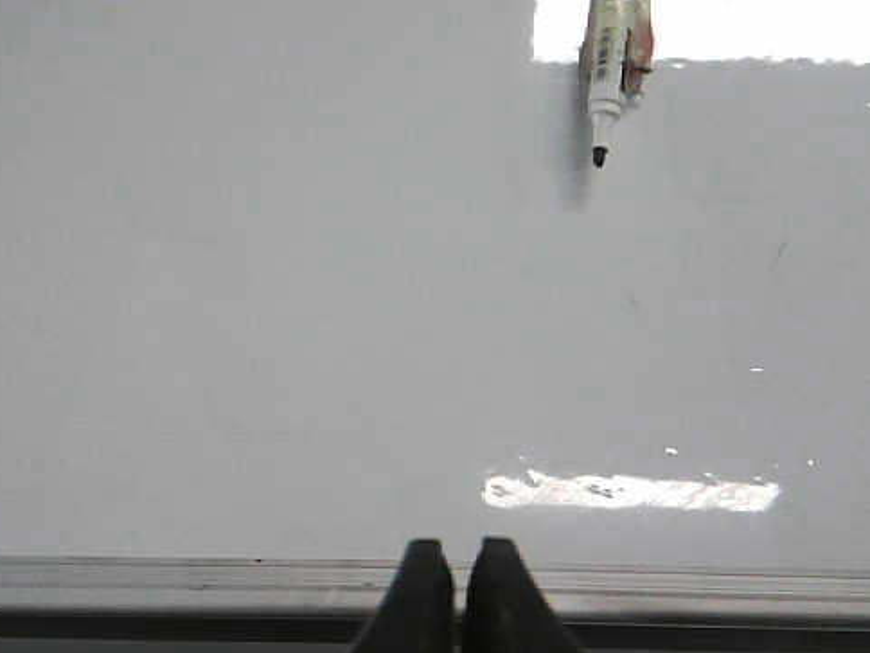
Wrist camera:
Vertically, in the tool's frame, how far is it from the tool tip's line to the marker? 65 mm up.
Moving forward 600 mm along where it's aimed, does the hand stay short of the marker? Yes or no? No.
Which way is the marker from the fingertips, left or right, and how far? 67 mm to the right.
